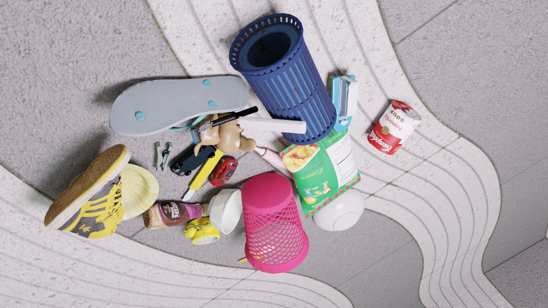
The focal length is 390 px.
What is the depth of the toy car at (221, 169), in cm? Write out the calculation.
Edges: (233, 157), (213, 186)
Physical size across the line of sight ≈ 8.5 cm
Size in the image = √((233 − 213)² + (186 − 157)²) = 35 px
Distance = focal length × physical size ÷ size in the image = 390 × 8.5 ÷ 35 = 94.7 cm
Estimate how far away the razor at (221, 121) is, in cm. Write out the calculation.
Edges: (191, 136), (258, 109)
Physical size across the line of sight ≈ 14.1 cm
Size in the image = √((258 − 191)² + (136 − 109)²) = 72 px
Distance = focal length × physical size ÷ size in the image = 390 × 14.1 ÷ 72 = 76.4 cm
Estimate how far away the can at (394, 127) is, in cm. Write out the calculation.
Edges: (409, 106), (378, 150)
Physical size across the line of sight ≈ 13.9 cm
Size in the image = √((409 − 378)² + (150 − 106)²) = 54 px
Distance = focal length × physical size ÷ size in the image = 390 × 13.9 ÷ 54 = 100.4 cm
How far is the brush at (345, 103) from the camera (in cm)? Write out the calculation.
Edges: (336, 76), (342, 132)
Physical size across the line of sight ≈ 12.6 cm
Size in the image = √((342 − 336)² + (132 − 76)²) = 56 px
Distance = focal length × physical size ÷ size in the image = 390 × 12.6 ÷ 56 = 87.8 cm
